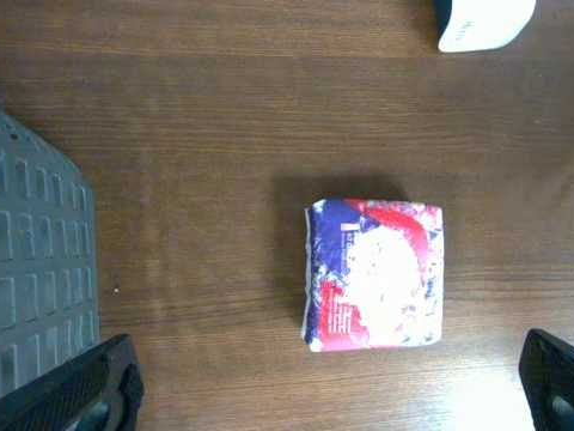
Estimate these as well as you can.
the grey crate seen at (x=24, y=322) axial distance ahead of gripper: 11 centimeters
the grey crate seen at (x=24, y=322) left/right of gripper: left
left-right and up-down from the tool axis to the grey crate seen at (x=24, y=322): left: 18 centimeters, then down: 9 centimeters
